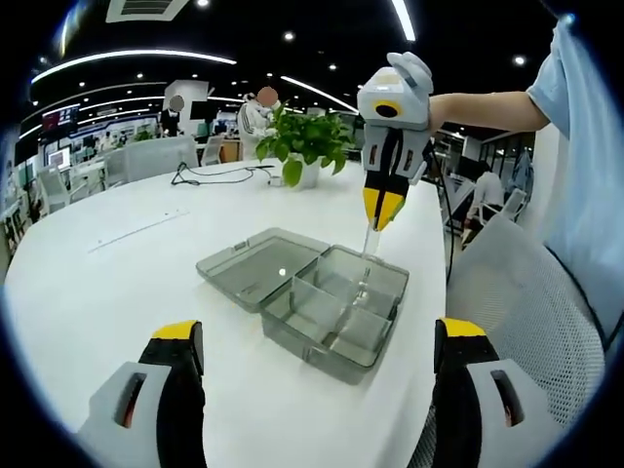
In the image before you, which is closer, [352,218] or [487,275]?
[487,275]

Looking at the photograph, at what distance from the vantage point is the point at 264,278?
235 millimetres

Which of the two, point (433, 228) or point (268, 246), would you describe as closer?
point (268, 246)

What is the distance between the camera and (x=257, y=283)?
226 mm

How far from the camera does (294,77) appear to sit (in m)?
3.99

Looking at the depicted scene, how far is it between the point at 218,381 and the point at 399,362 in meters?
0.18

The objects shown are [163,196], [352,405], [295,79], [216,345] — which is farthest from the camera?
[295,79]

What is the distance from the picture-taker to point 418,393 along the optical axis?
0.14 m

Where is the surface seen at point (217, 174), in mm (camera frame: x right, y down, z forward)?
(-446, -265, 824)

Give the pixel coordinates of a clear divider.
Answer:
[369, 244]

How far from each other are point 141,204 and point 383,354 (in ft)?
2.25

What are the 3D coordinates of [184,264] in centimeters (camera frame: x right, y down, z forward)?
(-20.3, 4.9, 26.6)

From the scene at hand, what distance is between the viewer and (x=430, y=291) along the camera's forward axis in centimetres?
28.6

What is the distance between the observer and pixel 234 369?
14.8 centimetres

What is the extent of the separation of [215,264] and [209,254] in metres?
0.07

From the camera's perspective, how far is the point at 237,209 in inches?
19.10

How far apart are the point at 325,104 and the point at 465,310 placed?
5781 millimetres

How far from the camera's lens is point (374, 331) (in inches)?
6.98
